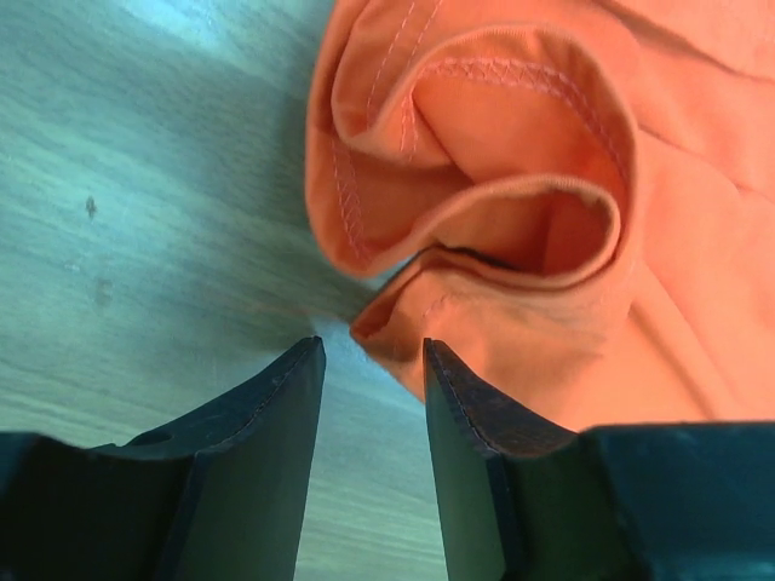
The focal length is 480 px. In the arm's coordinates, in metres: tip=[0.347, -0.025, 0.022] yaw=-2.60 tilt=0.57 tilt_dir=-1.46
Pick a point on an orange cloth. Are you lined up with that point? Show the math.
Orange cloth: at (579, 142)
Spot straight below the gripper: (369, 344)
Error right in the picture ~ 0.040 m
Error up in the picture ~ 0.063 m
Picture right, in the arm's axes = (cos(yaw), sin(yaw)) = (cos(-2.60), sin(-2.60)) = (-0.857, -0.516)
Picture up, in the arm's axes = (-sin(yaw), cos(yaw)) = (0.516, -0.857)
Move = error right * picture right + error up * picture up = 0.040 * (-0.857, -0.516) + 0.063 * (0.516, -0.857) = (-0.002, -0.075) m
Goal = tip + move = (0.347, -0.025) + (-0.002, -0.075) = (0.345, -0.100) m
Distance to move = sqrt((-0.002)**2 + (-0.075)**2) = 0.075 m
Lined up (within 0.02 m)? 0.075 >= 0.02, so no
